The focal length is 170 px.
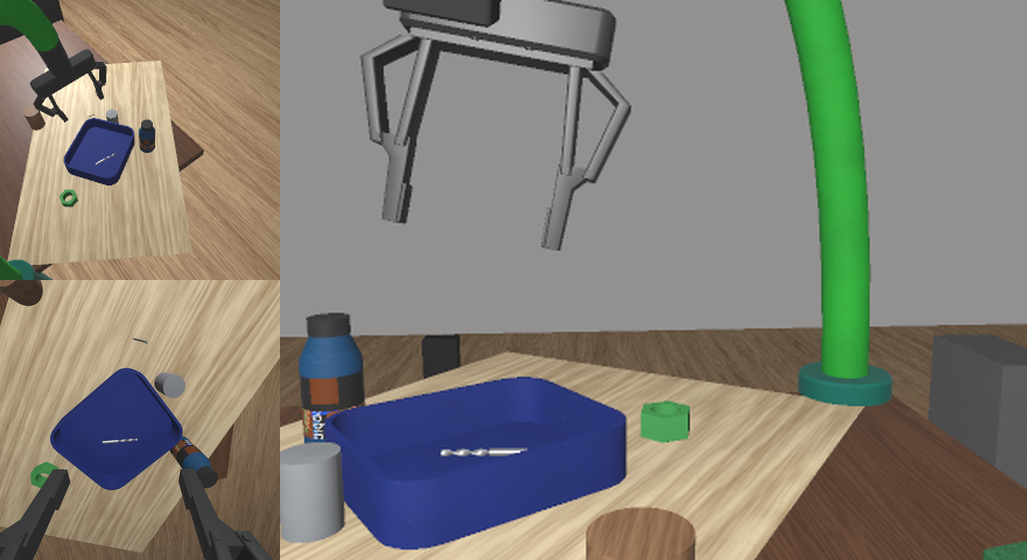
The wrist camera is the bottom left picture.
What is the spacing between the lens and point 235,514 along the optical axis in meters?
1.881

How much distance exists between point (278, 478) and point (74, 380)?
230.0 cm

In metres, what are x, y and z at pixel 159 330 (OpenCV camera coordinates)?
(0.031, -0.139, 0.263)

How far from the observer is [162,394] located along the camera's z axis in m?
0.299

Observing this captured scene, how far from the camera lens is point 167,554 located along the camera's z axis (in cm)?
189.4

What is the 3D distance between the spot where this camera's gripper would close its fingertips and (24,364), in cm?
22.8

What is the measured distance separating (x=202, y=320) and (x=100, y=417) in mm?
230

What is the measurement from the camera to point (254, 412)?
57.56 inches

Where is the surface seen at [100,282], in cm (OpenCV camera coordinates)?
(-5.5, -18.8, 22.8)

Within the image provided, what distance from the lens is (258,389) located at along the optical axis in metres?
1.393

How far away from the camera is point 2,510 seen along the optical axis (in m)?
0.315

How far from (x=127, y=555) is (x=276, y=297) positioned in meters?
2.238

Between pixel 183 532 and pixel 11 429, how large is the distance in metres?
2.062

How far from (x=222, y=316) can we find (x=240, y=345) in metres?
0.061

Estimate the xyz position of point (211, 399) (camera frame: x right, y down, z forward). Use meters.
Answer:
(0.135, -0.040, 0.321)

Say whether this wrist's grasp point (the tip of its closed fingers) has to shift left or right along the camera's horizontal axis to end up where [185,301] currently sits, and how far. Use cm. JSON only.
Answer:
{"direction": "right", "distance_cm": 8.1}

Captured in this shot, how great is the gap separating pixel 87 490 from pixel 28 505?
0.376 ft

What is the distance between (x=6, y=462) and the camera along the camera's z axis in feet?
0.939

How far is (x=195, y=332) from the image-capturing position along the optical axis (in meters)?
0.275

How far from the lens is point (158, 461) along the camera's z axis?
0.346m
